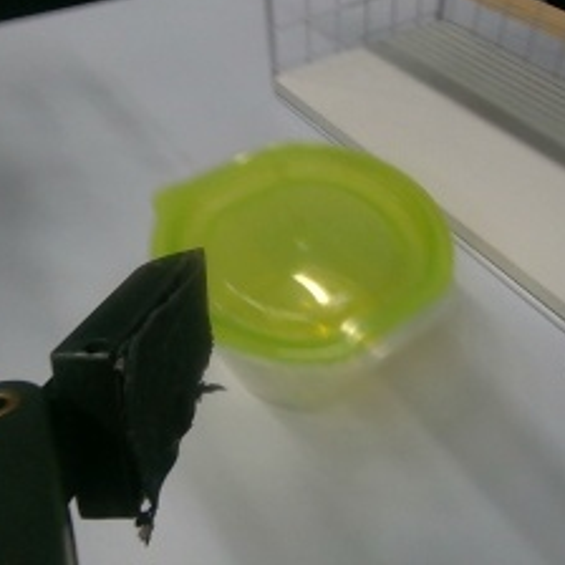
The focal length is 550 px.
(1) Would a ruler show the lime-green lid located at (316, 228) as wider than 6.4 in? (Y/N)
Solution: N.
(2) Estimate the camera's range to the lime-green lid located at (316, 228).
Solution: 8.1 in.
